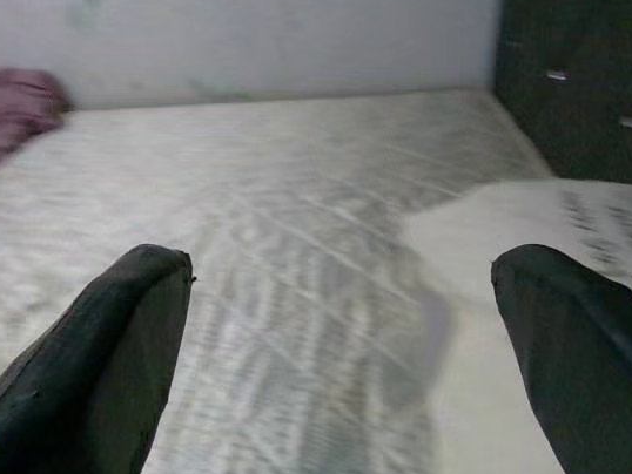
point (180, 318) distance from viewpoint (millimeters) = 97
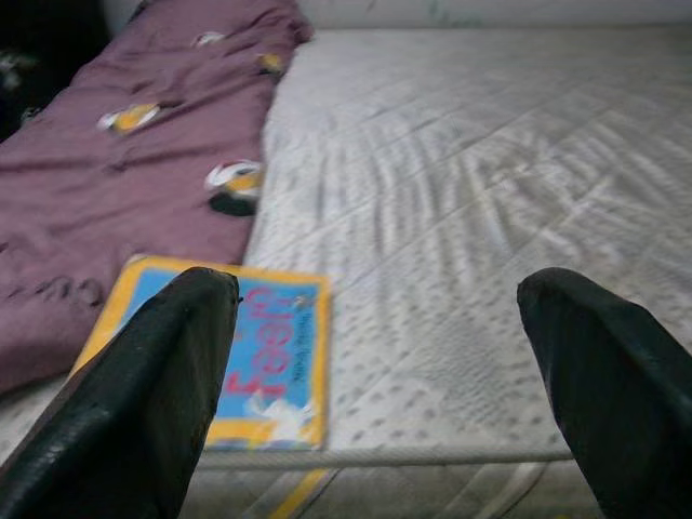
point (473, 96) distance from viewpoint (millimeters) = 857
